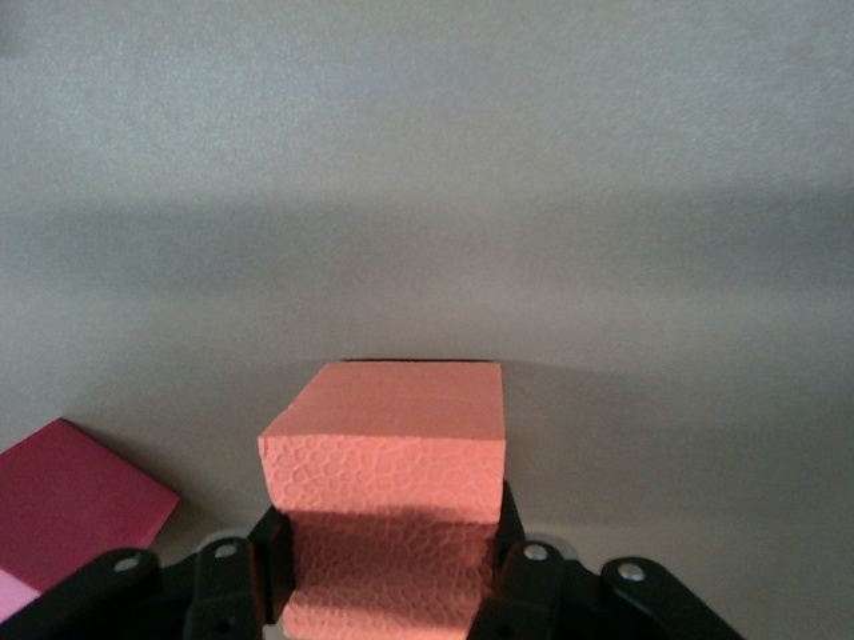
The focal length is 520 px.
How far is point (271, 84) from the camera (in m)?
0.161
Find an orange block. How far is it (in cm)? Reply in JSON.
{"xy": [383, 456], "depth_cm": 12.2}
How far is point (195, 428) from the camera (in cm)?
20.4
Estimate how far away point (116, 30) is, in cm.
16.1
